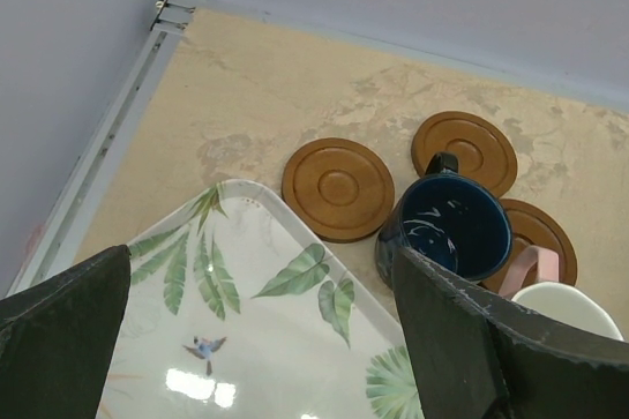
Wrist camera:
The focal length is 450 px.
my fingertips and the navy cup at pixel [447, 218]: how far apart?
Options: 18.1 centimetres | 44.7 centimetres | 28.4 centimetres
28.4 centimetres

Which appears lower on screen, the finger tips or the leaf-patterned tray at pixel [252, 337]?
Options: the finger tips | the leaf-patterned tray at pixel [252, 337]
the leaf-patterned tray at pixel [252, 337]

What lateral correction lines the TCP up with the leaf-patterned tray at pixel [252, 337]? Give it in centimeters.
Left 1.7 centimetres

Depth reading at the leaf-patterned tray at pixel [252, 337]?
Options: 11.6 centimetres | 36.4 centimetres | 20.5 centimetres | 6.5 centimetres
36.4 centimetres

